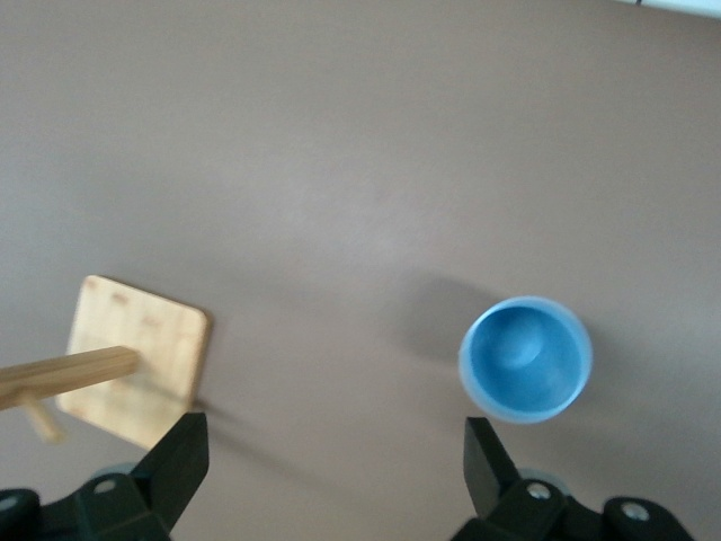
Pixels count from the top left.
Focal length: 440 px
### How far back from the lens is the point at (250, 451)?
17.6 in

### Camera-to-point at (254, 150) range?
17.6 in

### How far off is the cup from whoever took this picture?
15.0 in

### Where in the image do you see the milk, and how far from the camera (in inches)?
Not in view

